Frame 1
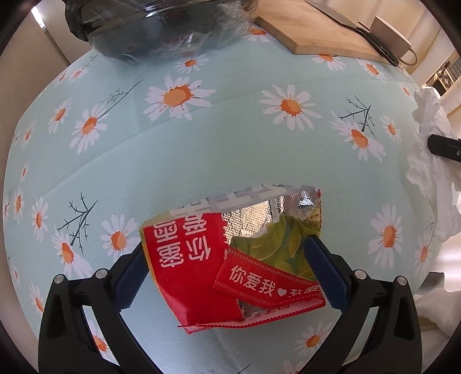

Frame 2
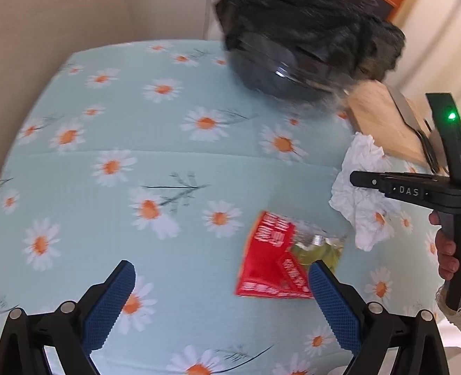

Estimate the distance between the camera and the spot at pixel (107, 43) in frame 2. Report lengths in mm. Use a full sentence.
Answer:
The distance between the camera and the spot at pixel (107, 43) in frame 2 comes out to 536 mm.
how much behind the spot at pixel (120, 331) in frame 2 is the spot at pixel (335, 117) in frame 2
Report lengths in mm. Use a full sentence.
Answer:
The depth gap between the spot at pixel (120, 331) in frame 2 and the farther spot at pixel (335, 117) in frame 2 is 175 mm.
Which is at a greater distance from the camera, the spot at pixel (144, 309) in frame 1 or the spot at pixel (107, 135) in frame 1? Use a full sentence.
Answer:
Comparing the spot at pixel (144, 309) in frame 1 with the spot at pixel (107, 135) in frame 1, the object at greater depth is the spot at pixel (107, 135) in frame 1.
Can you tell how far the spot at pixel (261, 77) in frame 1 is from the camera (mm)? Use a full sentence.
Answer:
The distance between the camera and the spot at pixel (261, 77) in frame 1 comes out to 148 mm.
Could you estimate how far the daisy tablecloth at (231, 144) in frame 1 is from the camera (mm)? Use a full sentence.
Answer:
The z-distance from the camera to the daisy tablecloth at (231, 144) in frame 1 is 130 mm.
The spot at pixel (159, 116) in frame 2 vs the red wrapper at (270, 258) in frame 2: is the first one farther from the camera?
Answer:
Yes
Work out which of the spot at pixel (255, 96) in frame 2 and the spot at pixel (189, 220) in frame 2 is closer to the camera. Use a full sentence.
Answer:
Between the spot at pixel (255, 96) in frame 2 and the spot at pixel (189, 220) in frame 2, the one closer to the camera is the spot at pixel (189, 220) in frame 2.
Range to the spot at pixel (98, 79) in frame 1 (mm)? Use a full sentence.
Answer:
The spot at pixel (98, 79) in frame 1 has a depth from the camera of 158 mm.
